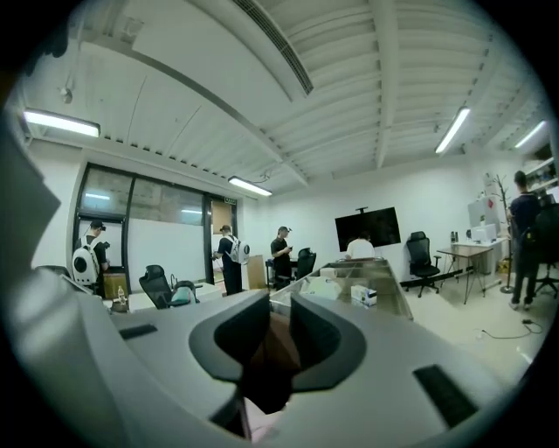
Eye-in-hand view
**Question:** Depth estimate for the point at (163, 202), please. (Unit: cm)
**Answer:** It's roughly 220.7 centimeters from the lens.

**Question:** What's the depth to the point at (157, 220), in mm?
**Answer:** Estimated at 2086 millimeters.

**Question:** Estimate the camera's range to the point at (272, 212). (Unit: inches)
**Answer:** Somewhere near 155.1 inches.

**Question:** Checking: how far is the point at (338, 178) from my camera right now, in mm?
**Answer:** About 3047 millimeters from the camera.

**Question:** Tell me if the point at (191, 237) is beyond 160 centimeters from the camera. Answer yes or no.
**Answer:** yes

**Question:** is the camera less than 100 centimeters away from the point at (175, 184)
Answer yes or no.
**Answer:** no

